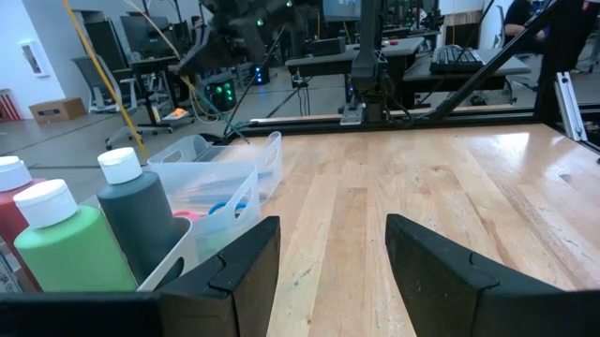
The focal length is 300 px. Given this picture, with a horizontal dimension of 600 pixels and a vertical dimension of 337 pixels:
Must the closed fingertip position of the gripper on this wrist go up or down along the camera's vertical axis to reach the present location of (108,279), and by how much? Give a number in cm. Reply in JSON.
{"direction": "down", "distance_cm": 5.8}

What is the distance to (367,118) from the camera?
75.3cm

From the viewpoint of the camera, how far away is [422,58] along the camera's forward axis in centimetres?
120.5

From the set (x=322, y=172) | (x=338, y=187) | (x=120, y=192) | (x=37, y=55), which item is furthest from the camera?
(x=37, y=55)

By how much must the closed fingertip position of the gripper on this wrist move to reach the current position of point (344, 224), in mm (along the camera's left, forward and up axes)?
(-46, 295, -51)

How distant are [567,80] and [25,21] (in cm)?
642.0

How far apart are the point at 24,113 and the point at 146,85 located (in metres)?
2.832

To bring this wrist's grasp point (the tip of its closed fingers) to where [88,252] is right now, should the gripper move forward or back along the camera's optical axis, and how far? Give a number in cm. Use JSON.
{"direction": "forward", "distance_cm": 9.2}

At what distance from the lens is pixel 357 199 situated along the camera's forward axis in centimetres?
45.6

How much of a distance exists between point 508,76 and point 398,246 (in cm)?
97.9

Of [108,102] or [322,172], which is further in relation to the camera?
[108,102]

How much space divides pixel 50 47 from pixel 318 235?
6.212 meters

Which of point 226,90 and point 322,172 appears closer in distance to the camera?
point 322,172

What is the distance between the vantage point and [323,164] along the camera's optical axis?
0.590 metres

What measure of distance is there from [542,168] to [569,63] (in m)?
0.285

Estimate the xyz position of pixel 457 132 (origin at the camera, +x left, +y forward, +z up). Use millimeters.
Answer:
(-341, 662, 86)

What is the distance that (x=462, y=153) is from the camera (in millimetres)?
560

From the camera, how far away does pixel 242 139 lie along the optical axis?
0.793 meters

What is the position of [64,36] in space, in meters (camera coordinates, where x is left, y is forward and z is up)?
(3.833, 4.835, 2.169)

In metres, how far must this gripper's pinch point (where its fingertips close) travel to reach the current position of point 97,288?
0.194

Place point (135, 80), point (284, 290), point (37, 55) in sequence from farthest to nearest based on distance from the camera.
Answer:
point (37, 55), point (135, 80), point (284, 290)

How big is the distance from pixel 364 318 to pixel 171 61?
415.2 centimetres

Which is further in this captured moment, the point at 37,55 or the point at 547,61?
the point at 37,55

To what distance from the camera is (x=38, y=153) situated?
398.7cm

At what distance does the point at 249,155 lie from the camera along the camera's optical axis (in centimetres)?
65.3

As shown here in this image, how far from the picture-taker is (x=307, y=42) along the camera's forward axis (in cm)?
113.3

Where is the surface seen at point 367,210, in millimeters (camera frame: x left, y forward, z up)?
(-92, 428, -55)
